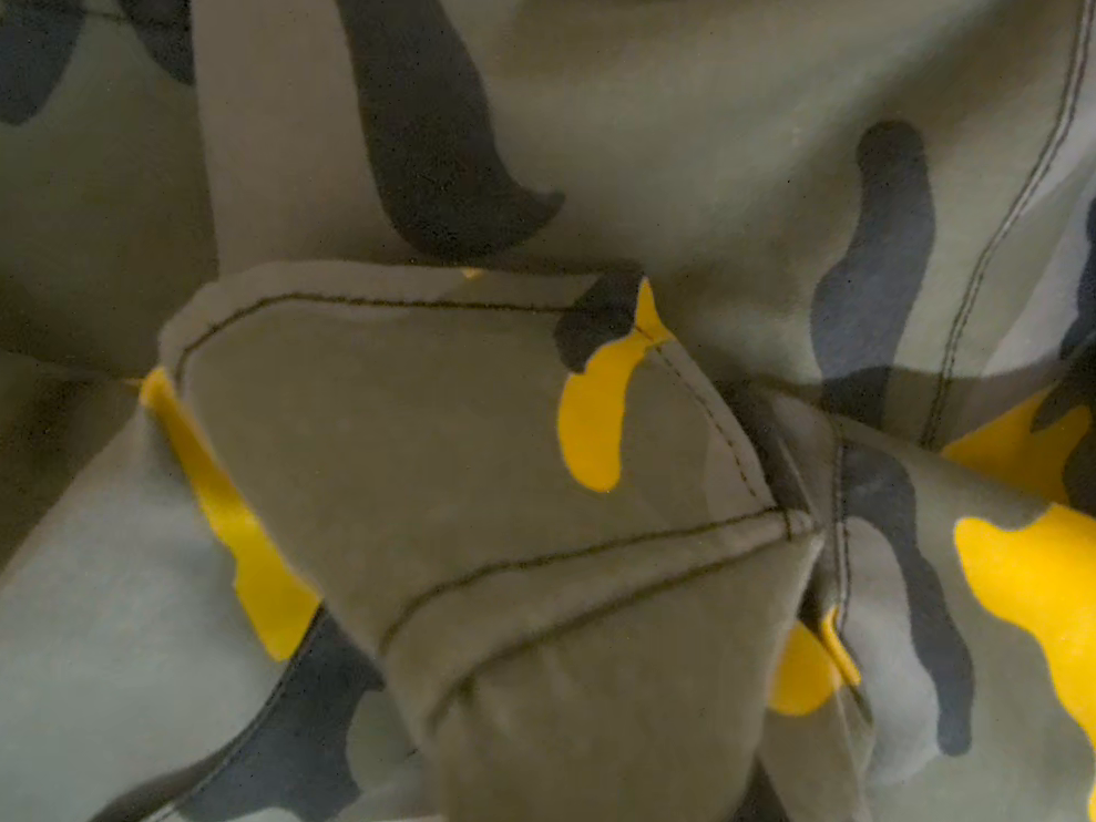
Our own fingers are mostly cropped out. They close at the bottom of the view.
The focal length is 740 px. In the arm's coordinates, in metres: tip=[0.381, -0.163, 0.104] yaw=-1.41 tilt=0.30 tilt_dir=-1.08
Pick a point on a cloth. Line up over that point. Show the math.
Cloth: at (786, 379)
Going straight down, the gripper lands at: (518, 474)
Error right in the picture ≈ 0.053 m
Error up in the picture ≈ 0.026 m
Picture right, in the arm's axes = (cos(yaw), sin(yaw)) = (cos(-1.41), sin(-1.41)) = (0.160, -0.987)
Picture up, in the arm's axes = (-sin(yaw), cos(yaw)) = (0.987, 0.160)
Move = error right · picture right + error up · picture up = 0.053 · (0.160, -0.987) + 0.026 · (0.987, 0.160) = (0.034, -0.048) m
New position = tip + move = (0.381, -0.163) + (0.034, -0.048) = (0.415, -0.211) m
Length of the move = √(0.034² + (-0.048)²) = 0.059 m
Already lined up (within 0.02 m)? 0.059 ≥ 0.02, so no
